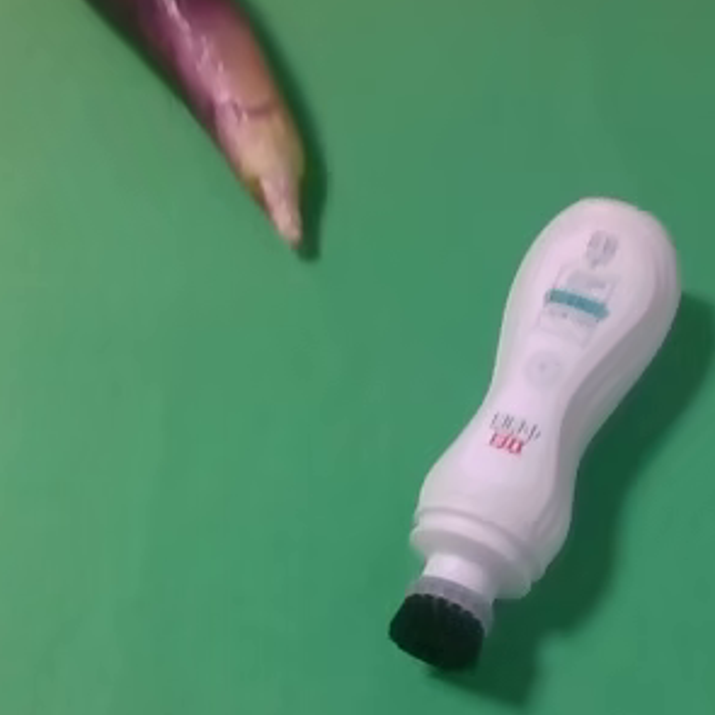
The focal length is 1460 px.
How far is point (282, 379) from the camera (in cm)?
46.5
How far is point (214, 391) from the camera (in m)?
0.464
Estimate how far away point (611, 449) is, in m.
0.450
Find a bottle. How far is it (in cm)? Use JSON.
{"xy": [597, 284], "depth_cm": 42.8}
